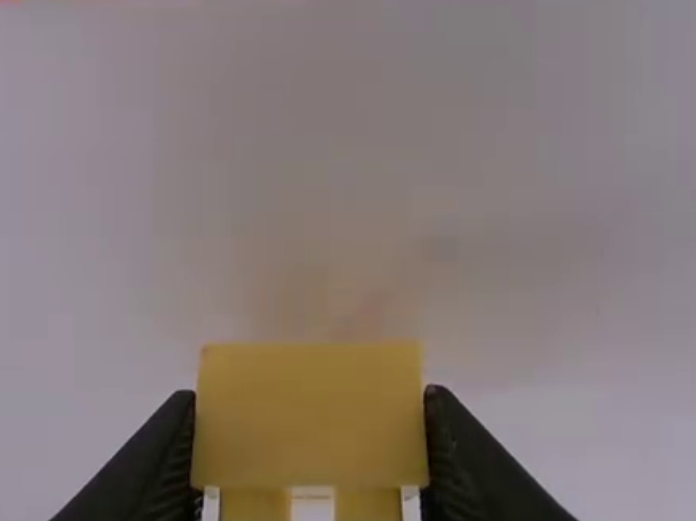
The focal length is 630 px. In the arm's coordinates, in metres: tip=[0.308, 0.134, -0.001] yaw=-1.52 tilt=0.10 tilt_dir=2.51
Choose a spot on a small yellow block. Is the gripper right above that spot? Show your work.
Small yellow block: pixel (308, 444)
Where the gripper would land: (311, 423)
Offset right in the picture ≈ 0.000 m
Offset up in the picture ≈ 0.004 m
Picture right, in the arm's axes = (cos(yaw), sin(yaw)) = (cos(-1.52), sin(-1.52)) = (0.051, -0.999)
Picture up, in the arm's axes = (-sin(yaw), cos(yaw)) = (0.999, 0.051)
Move = offset right × picture right + offset up × picture up = 0.000 × (0.051, -0.999) + 0.004 × (0.999, 0.051) = (0.004, 0.000) m
New position = tip + move = (0.308, 0.134) + (0.004, 0.000) = (0.312, 0.134) m
Length of the move = √(0.004² + 0.000²) = 0.004 m
Lined up (within 0.02 m)? 0.004 < 0.02, so yes
